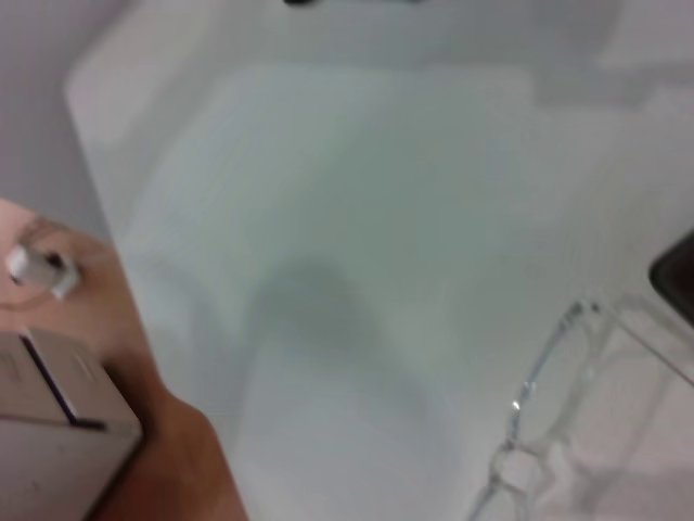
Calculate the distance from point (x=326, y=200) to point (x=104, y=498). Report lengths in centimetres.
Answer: Approximately 124.9 cm
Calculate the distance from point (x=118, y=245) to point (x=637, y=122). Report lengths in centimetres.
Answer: Approximately 36.4 cm
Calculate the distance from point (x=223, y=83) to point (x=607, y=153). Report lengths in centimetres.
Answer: Approximately 30.1 cm
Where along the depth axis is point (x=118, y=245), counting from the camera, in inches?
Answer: Approximately 19.6 in
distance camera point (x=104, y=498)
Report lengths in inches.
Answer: Approximately 55.5 in
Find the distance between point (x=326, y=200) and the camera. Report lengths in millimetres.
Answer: Approximately 410 mm
